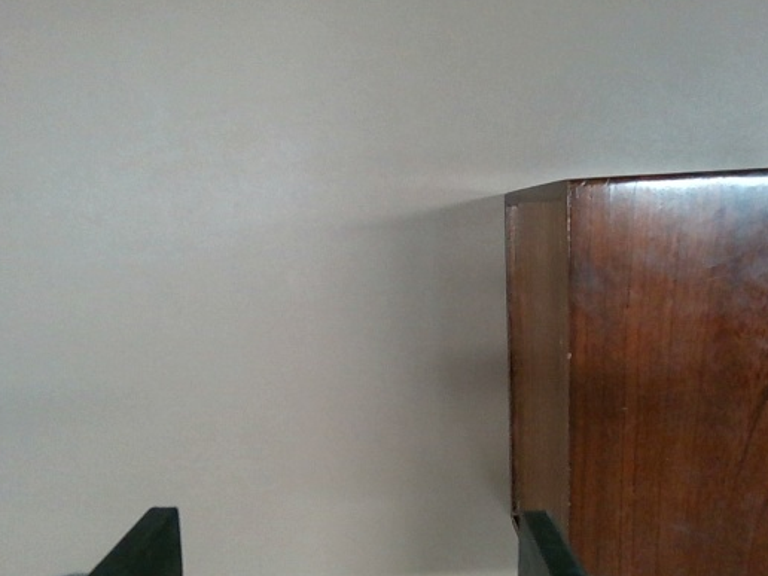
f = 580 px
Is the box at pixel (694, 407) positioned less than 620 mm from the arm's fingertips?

yes

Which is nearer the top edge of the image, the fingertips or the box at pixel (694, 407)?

the box at pixel (694, 407)

